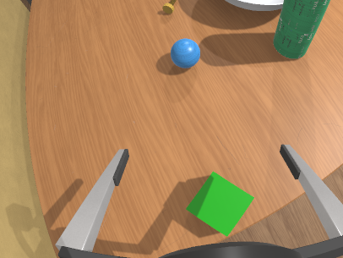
Sideways and up-down adjustment to point the claw at the block? Give it in inches.

Right by 0.7 in and down by 3.1 in.

The ball is the target. How far do I shift sideways and vertically to align? Give it in inches.

Left by 0.6 in and up by 1.6 in.

Along the tool's pointing axis, how far past the tip is the block? Give it in inches.

0.8 in.

tool tip to the bolt, in tool frame
Give it in inches.

Left by 1.7 in, up by 4.0 in and forward by 9.7 in.

How far left or right of the fingertips is the can? Give it in inches.

Right by 4.4 in.

